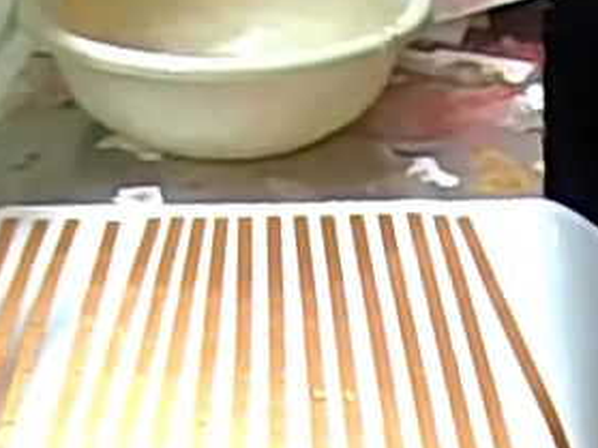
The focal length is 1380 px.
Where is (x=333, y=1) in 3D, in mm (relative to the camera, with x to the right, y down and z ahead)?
(19, -121, 746)

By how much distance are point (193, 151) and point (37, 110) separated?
0.315ft

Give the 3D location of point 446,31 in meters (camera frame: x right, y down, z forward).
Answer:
(0.081, -0.106, 0.755)

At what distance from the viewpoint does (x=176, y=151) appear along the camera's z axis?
2.131ft

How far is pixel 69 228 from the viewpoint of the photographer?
581 mm

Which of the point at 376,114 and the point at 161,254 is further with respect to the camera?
the point at 376,114

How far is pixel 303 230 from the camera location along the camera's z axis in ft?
1.975

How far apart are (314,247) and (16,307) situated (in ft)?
0.456

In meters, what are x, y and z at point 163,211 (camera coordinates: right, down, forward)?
(-0.059, -0.006, 0.598)

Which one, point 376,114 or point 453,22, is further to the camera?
point 453,22

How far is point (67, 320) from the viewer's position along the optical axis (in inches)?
20.27

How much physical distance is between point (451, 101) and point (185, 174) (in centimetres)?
15.8

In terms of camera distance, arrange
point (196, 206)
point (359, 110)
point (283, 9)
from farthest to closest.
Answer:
point (283, 9)
point (359, 110)
point (196, 206)

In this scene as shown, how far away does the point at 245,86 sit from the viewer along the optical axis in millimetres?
585

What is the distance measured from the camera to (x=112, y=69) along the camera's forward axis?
1.940 feet

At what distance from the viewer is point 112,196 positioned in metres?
0.609

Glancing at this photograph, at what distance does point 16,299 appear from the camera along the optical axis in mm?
533

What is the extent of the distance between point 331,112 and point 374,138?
36mm

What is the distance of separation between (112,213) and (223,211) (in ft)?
0.159

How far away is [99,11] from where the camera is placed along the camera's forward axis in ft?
2.348

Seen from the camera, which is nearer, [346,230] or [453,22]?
[346,230]

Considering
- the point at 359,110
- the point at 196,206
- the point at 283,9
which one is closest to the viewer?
the point at 196,206

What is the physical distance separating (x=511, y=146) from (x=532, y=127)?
0.022m
